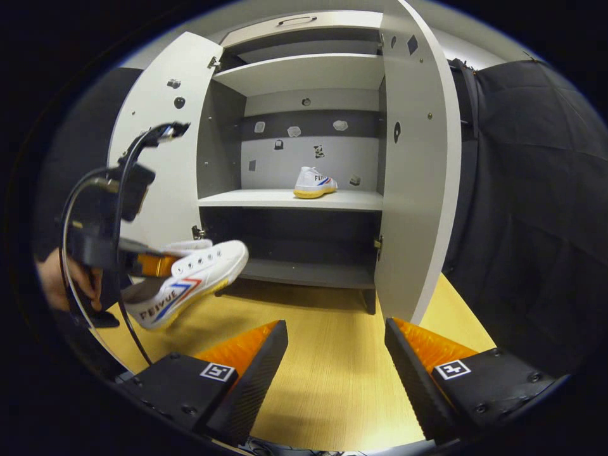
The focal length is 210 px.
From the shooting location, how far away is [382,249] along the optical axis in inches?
15.06

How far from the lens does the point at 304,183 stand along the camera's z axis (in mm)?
415

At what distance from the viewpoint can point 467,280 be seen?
0.754 meters

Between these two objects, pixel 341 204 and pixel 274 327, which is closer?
pixel 274 327

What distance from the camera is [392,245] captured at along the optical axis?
297 millimetres

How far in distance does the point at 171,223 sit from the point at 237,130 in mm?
453

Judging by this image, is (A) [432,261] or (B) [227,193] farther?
(B) [227,193]

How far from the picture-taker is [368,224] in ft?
2.248

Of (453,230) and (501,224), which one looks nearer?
(501,224)

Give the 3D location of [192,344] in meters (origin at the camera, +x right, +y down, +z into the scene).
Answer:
(-0.294, 0.318, 0.361)

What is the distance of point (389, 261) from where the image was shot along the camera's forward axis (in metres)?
0.317

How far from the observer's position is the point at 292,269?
518mm

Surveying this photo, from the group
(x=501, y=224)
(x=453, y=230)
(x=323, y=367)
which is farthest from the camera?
(x=453, y=230)

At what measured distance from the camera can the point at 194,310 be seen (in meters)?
0.493

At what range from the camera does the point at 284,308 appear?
1.735 feet

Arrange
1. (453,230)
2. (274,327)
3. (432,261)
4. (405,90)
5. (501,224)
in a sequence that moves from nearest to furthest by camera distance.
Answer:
1. (274,327)
2. (432,261)
3. (405,90)
4. (501,224)
5. (453,230)

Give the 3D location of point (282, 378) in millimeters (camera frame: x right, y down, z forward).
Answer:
(-59, 339, 297)

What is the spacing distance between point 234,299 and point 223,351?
1.725ft

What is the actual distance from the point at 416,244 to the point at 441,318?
419mm

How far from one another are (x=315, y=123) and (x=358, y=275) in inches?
22.23

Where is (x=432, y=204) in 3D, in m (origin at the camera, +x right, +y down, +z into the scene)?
(0.118, -0.026, 0.159)

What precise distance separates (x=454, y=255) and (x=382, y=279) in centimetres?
82.8

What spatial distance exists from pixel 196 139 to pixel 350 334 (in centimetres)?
68.3
